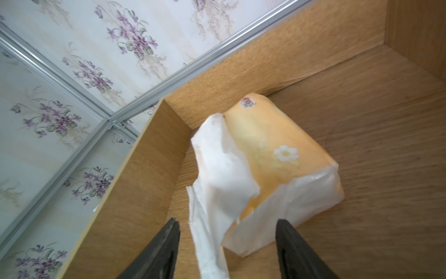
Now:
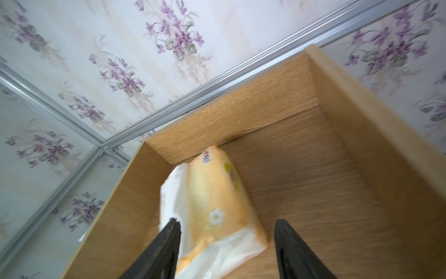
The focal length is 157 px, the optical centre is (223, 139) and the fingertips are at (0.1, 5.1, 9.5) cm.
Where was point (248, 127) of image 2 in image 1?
[288, 78]
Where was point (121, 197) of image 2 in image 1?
[143, 154]
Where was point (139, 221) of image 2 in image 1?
[164, 182]
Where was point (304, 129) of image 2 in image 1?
[367, 70]
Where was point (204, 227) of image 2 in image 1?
[271, 165]
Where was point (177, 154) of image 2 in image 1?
[199, 116]
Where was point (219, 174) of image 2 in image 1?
[273, 113]
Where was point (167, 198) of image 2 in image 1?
[204, 147]
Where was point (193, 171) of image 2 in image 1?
[234, 118]
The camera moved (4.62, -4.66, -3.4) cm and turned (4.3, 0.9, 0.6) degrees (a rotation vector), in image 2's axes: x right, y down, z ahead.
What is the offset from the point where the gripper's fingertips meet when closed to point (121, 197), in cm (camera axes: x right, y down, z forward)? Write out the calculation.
Match in image 1: (143, 154)
Lens distortion: small, but non-square pixels can throw off triangulation
Depth: about 23.9 cm
Right of the camera: about -15.6 cm
Down from the camera: about 8.3 cm
Offset = (right, down, depth) - fingertips = (-15.6, 8.3, 23.9) - (0.1, 5.1, 9.5) = (-15.7, 3.2, 14.4) cm
Between the fingers? no
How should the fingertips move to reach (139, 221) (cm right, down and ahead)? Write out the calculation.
Match in image 1: (164, 182)
Lens distortion: small, but non-square pixels can throw off triangulation
Depth: about 24.9 cm
Right of the camera: about -13.3 cm
Down from the camera: about 12.2 cm
Offset = (right, down, depth) - fingertips = (-13.3, 12.2, 24.9) - (0.1, 5.1, 9.5) = (-13.4, 7.1, 15.4) cm
Between the fingers? no
